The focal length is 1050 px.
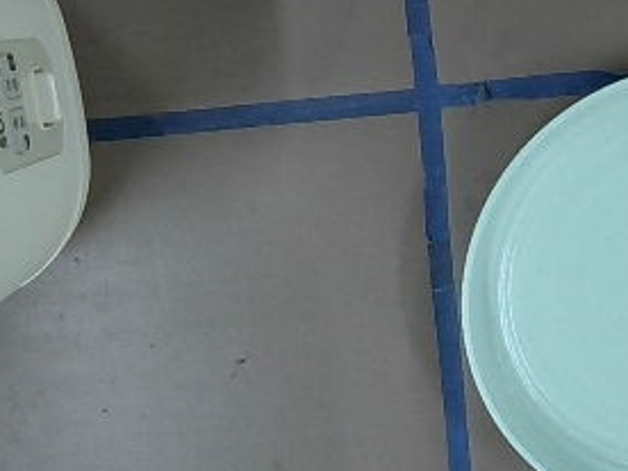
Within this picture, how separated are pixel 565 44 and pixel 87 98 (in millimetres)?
209

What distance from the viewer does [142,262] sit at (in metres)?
0.482

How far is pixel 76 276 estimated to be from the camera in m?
0.486

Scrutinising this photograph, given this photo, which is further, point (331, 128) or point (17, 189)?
point (331, 128)

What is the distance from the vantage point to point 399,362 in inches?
18.84

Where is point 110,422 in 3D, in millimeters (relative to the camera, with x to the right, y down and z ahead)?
(-93, 86, 499)

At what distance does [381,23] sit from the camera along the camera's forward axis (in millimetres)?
448

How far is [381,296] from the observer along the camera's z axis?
473 millimetres

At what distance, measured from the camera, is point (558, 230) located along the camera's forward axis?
1.464 feet

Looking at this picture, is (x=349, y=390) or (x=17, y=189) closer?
(x=17, y=189)

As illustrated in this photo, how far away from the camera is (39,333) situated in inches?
19.44

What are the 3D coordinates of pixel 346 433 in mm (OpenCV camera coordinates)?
(16, 91, 488)

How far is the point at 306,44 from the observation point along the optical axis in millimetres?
453

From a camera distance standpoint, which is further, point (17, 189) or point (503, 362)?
point (503, 362)

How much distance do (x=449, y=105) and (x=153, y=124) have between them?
13.0cm

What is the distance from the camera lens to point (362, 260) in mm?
470

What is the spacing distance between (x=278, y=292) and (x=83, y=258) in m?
0.089

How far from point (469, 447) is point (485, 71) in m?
0.172

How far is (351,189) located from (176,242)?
0.082 m

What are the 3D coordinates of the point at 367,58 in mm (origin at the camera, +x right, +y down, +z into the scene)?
(23, -77, 451)

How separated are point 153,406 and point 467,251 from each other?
16.5cm
